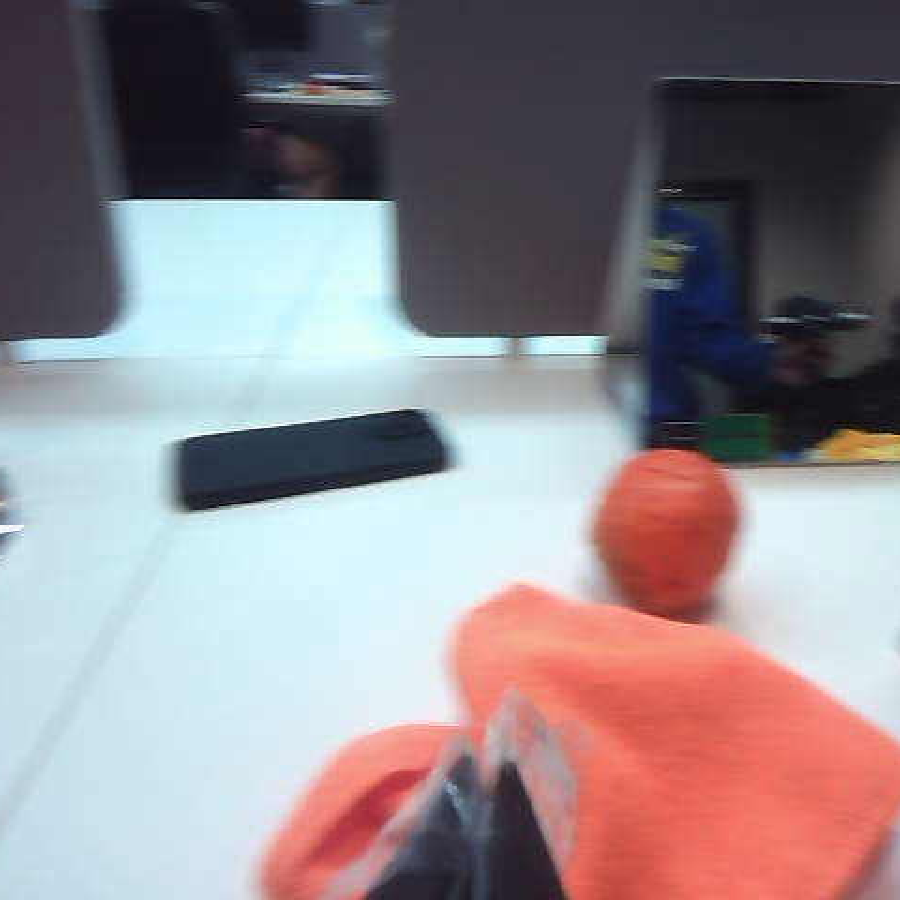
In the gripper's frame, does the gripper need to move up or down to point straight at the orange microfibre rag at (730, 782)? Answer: Down.
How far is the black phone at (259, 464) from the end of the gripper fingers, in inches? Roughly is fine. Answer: Approx. 18in.
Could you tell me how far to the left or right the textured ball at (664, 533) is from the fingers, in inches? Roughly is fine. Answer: 2in to the right.
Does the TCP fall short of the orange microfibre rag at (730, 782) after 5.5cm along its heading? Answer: Yes.
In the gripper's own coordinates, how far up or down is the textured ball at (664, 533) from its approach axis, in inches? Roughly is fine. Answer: 5in down.
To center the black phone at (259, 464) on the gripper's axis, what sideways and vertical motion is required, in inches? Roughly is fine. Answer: 7in to the left, then 7in down.
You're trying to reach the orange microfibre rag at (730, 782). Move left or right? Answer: Right.
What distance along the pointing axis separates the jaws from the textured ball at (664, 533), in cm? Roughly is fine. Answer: Approx. 24cm.
